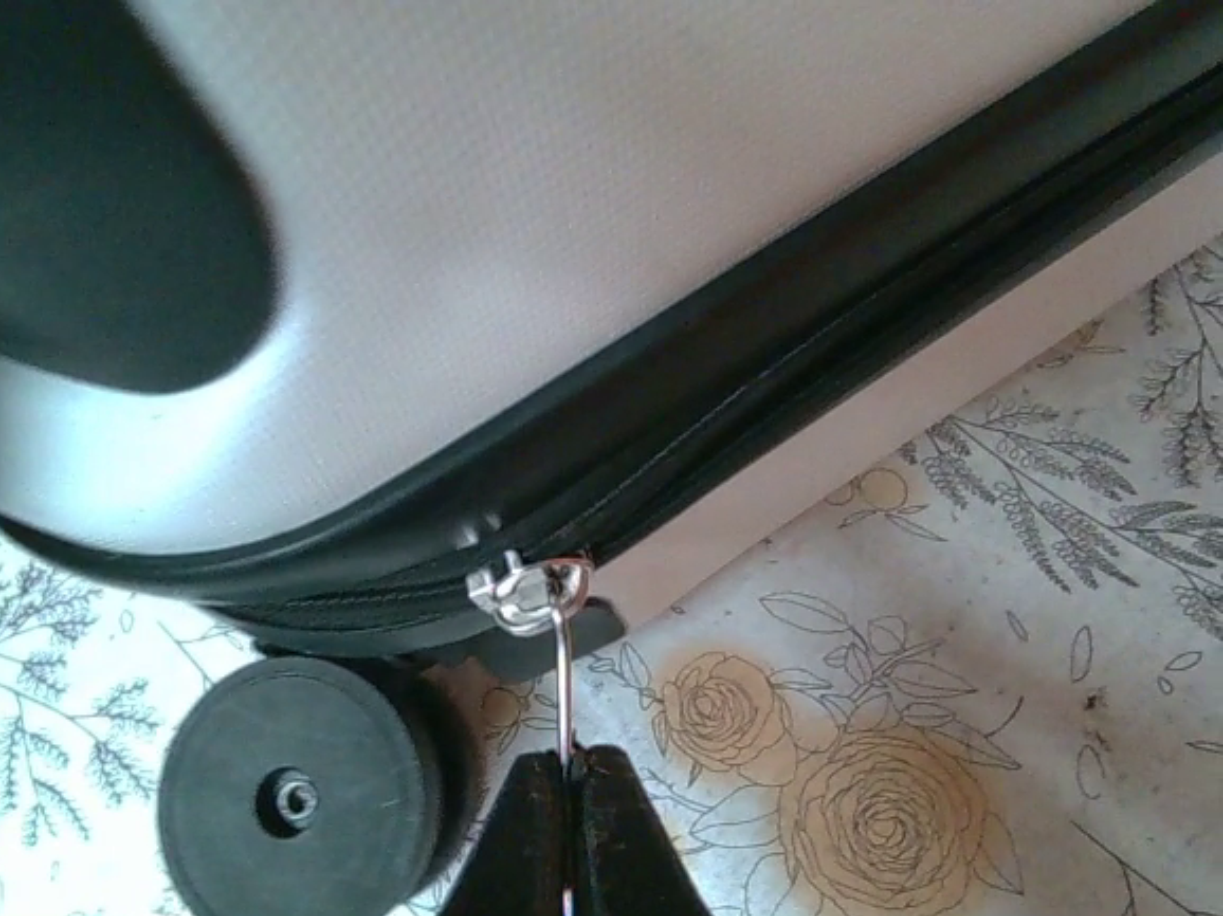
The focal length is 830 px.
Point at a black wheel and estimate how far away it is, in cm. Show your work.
Position in the image: (318, 783)
Opposite edges: (159, 808), (470, 808)
Span in pixels = 470 − 159 = 311 px
Real span ≈ 6.7 cm
Distance = focal length × real span / span in pixels = 830 × 6.7 / 311 = 17.9 cm
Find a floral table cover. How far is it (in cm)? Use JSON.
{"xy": [923, 735], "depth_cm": 17.9}
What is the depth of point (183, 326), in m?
0.068
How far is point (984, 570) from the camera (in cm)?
18.8
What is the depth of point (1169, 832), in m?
0.163
